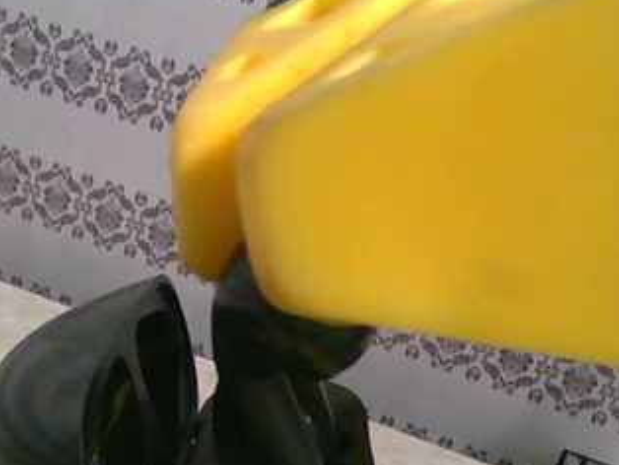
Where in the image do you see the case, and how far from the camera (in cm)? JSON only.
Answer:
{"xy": [75, 448], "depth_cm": 6.1}

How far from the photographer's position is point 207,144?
6.7 cm

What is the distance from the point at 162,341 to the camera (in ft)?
0.307

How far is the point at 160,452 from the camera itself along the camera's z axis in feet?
0.256

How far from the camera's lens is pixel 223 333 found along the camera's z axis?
7.6 cm

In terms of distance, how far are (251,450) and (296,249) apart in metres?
0.029

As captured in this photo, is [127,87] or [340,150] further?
[127,87]

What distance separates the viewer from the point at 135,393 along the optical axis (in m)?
0.076

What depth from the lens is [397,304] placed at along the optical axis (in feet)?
0.201

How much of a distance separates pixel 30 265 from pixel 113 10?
27.8 centimetres

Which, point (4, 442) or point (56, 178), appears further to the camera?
point (56, 178)

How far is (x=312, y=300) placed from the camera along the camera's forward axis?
62 mm

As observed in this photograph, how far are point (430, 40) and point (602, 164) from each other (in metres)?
0.015

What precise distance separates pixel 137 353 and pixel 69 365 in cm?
1.6

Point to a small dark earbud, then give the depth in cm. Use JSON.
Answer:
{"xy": [286, 345], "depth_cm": 7.0}

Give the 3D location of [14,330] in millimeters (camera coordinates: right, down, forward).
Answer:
(-255, 84, 653)

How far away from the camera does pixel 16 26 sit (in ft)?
2.468

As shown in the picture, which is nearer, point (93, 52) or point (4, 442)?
point (4, 442)

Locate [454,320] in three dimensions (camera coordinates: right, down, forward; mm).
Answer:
(11, 7, 61)
